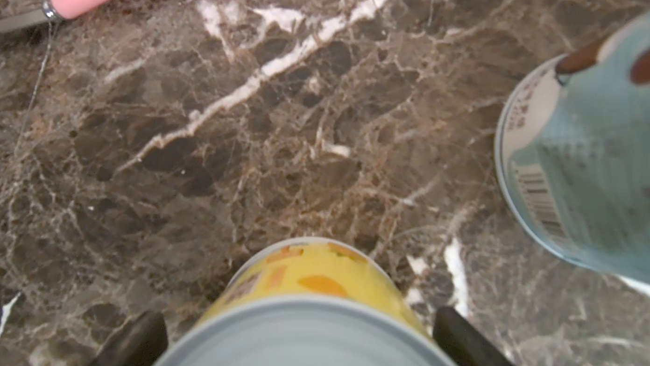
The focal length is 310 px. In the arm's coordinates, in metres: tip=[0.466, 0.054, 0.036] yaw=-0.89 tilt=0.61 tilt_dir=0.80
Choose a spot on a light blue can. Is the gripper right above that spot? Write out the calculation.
Light blue can: at (621, 140)
Spot straight below the gripper: (299, 300)
Offset right in the picture: about 0.076 m
Offset up in the picture: about 0.048 m
Picture right, in the arm's axes = (cos(yaw), sin(yaw)) = (cos(-0.89), sin(-0.89)) = (0.629, -0.777)
Picture up, in the arm's axes = (-sin(yaw), cos(yaw)) = (0.777, 0.629)
Move = offset right * picture right + offset up * picture up = 0.076 * (0.629, -0.777) + 0.048 * (0.777, 0.629) = (0.085, -0.029) m
New position = tip + move = (0.466, 0.054) + (0.085, -0.029) = (0.551, 0.025) m
Length of the move = sqrt(0.085^2 + (-0.029)^2) = 0.090 m
Lined up (within 0.02 m)? 0.090 >= 0.02, so no
